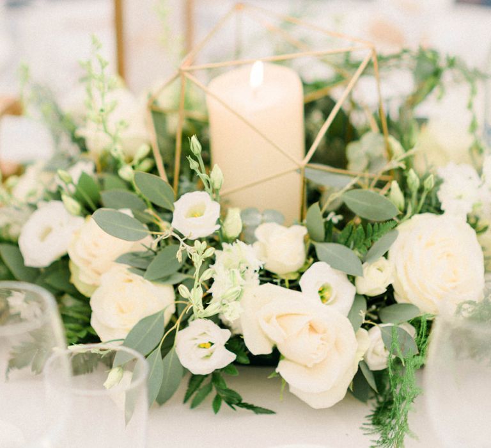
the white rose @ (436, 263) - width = 2.7 in
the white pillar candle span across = 3.0 in
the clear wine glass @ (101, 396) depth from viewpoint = 20.6 in
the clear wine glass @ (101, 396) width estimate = 2.6 in
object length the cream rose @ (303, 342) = 3.7 in
